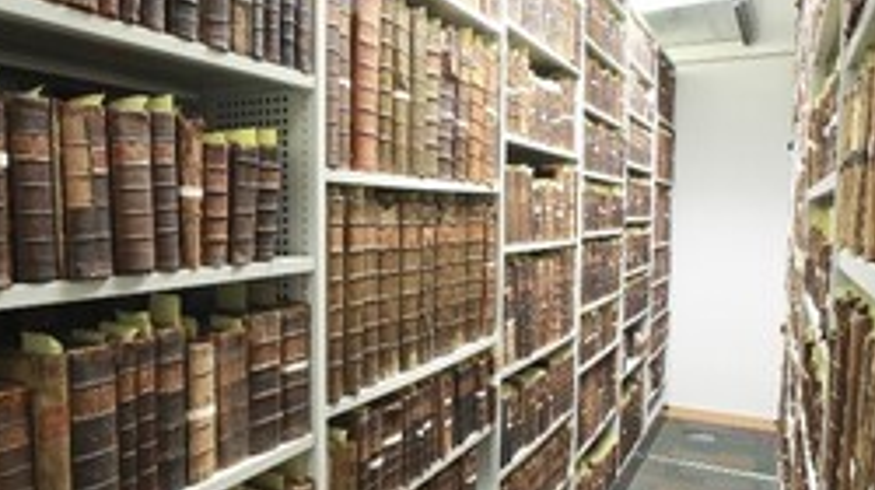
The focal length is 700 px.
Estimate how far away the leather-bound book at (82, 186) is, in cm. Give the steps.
Edges: (81, 95), (89, 279)
Actual span ~ 23.7 cm
Apparent span = sqrt((89 - 81)**2 + (279 - 95)**2) = 184 px
Depth = focal length * actual span / apparent span = 700 * 23.7 / 184 = 90.2 cm
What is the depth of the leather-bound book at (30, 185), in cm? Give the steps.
Edges: (31, 89), (42, 282)
Actual span ~ 23.1 cm
Apparent span = sqrt((42 - 31)**2 + (282 - 89)**2) = 193 px
Depth = focal length * actual span / apparent span = 700 * 23.1 / 193 = 83.8 cm
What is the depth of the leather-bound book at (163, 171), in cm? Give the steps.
Edges: (163, 94), (168, 271)
Actual span ~ 25.7 cm
Apparent span = sqrt((168 - 163)**2 + (271 - 94)**2) = 177 px
Depth = focal length * actual span / apparent span = 700 * 25.7 / 177 = 101.6 cm
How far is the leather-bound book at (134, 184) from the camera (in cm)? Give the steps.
Edges: (128, 96), (135, 274)
Actual span ~ 24.4 cm
Apparent span = sqrt((135 - 128)**2 + (274 - 96)**2) = 178 px
Depth = focal length * actual span / apparent span = 700 * 24.4 / 178 = 96.0 cm
